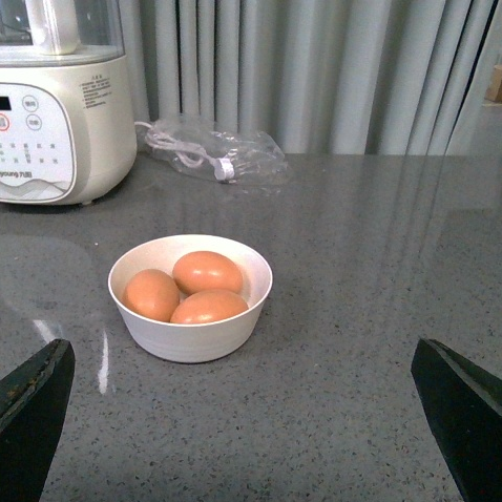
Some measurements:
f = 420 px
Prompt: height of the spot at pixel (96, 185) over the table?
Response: 3.4 cm.

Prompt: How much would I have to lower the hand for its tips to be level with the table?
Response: 14.3 cm.

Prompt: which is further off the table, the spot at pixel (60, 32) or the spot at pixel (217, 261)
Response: The spot at pixel (60, 32).

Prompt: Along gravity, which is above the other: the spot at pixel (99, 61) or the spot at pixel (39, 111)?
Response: The spot at pixel (99, 61).

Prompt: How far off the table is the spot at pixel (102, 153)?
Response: 7.0 cm.

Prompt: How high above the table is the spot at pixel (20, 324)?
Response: 0.0 cm.

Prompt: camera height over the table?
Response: 21.4 cm.

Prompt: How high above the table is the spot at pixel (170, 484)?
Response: 0.0 cm.

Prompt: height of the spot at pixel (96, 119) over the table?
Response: 11.0 cm.

